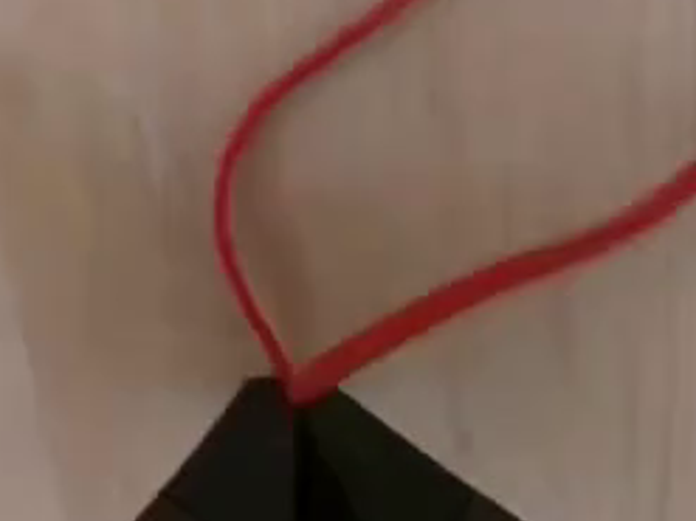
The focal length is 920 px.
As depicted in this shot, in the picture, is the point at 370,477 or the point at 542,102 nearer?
the point at 370,477

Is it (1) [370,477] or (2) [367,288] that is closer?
(1) [370,477]

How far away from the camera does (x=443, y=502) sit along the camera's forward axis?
0.245 feet

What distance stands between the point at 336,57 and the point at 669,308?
0.050 metres

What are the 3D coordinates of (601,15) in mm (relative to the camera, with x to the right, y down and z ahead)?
(26, -26, 102)

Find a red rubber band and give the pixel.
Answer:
(539, 122)

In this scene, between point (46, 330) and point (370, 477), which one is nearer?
point (370, 477)

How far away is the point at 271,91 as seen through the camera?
0.324 feet

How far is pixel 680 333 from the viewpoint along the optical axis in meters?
0.115

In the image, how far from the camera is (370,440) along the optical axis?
87mm

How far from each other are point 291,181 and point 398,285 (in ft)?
0.058

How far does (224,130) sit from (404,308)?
3.0cm

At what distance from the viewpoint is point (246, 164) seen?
10.2 centimetres

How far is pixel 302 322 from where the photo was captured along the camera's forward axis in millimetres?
108

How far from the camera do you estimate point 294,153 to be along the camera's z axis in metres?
0.102

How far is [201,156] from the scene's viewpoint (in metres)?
0.101

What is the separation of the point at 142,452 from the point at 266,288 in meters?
0.026

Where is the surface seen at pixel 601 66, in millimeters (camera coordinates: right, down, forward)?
(27, -21, 104)
